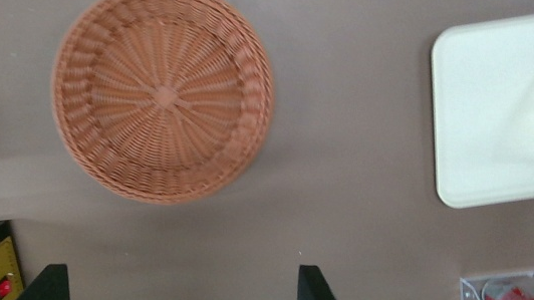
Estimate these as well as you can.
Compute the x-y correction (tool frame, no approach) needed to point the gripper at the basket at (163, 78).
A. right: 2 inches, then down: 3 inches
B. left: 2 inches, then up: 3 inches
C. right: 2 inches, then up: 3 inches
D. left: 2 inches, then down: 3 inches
B. left: 2 inches, then up: 3 inches

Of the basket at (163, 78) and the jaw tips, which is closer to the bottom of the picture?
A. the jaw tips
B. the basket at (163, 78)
A. the jaw tips

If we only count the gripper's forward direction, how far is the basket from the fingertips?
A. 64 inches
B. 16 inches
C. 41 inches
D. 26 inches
B. 16 inches

